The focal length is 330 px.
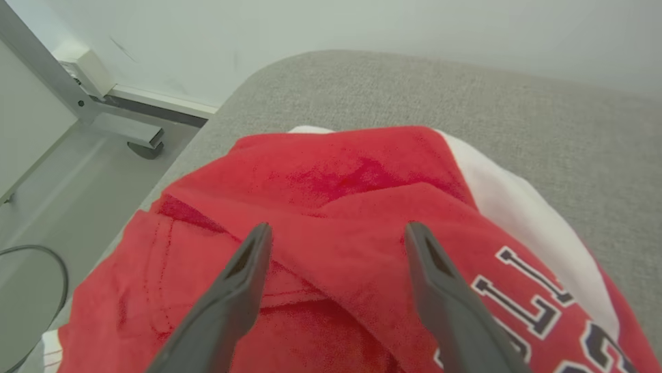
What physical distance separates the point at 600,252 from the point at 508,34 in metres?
0.259

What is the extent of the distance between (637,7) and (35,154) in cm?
88.8

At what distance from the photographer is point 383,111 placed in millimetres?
235

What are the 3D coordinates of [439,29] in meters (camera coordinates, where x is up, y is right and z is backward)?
(0.160, 0.112, -0.351)

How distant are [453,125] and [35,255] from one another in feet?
2.503

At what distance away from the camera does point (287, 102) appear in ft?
0.853

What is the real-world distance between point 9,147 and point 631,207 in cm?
84.0

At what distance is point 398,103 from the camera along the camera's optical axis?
0.239 metres

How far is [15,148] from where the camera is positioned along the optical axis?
58.3 cm

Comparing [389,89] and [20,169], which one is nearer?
[389,89]

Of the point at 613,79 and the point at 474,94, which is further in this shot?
the point at 613,79

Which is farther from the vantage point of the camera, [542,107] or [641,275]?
[542,107]

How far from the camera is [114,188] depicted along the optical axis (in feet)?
2.222

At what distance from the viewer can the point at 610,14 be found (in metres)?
0.286

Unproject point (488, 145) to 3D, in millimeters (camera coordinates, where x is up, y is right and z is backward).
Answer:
(25, 96, -202)

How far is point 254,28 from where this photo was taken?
1.462ft

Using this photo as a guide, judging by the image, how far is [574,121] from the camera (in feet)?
0.694
